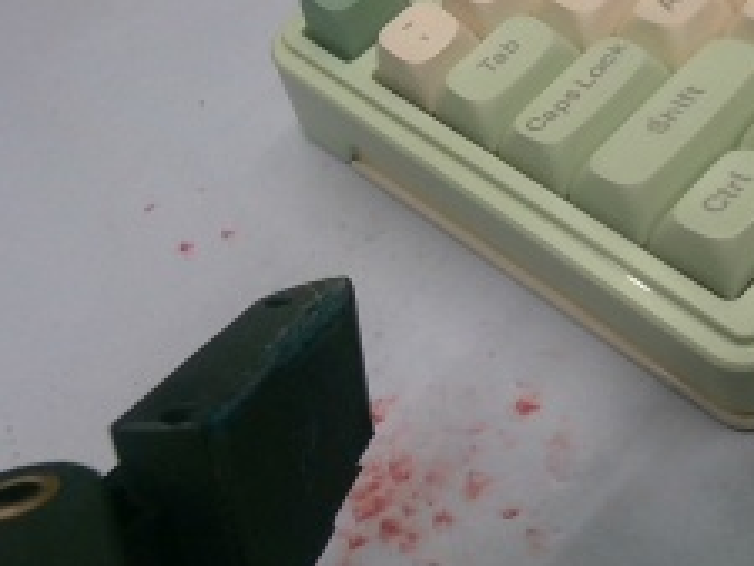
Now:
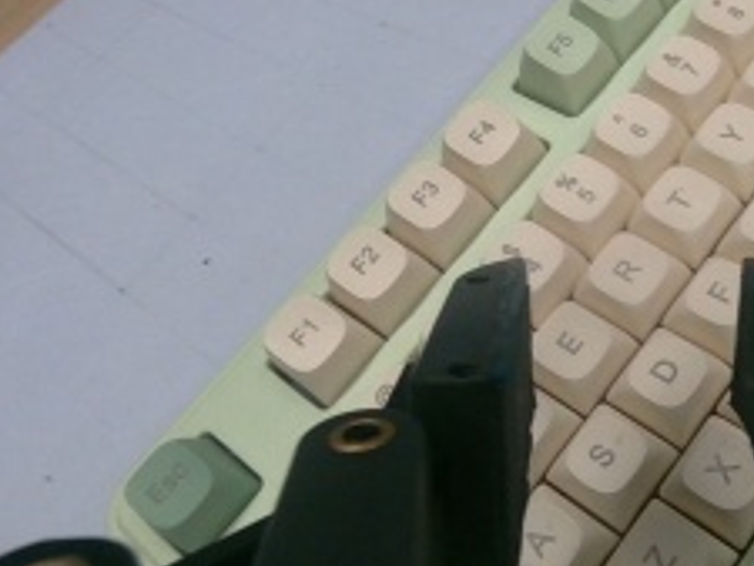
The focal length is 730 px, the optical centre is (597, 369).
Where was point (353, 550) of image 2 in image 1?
on the gripper
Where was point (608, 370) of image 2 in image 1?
out of view
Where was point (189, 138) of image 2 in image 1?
out of view
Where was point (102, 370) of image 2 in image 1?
[252, 28]
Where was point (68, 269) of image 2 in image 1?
out of view
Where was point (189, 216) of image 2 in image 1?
out of view
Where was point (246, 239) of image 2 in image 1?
out of view
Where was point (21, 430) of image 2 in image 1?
[179, 74]
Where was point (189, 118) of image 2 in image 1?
out of view
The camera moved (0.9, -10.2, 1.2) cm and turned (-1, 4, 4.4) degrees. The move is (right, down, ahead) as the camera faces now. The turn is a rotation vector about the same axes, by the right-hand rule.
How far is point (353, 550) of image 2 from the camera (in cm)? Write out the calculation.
Same point in image 1: it moves with the camera, so can't triangulate
Depth: about 6.1 cm
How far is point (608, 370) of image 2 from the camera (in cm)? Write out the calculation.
Same point in image 1: out of view, so can't triangulate
Depth: about 13.8 cm
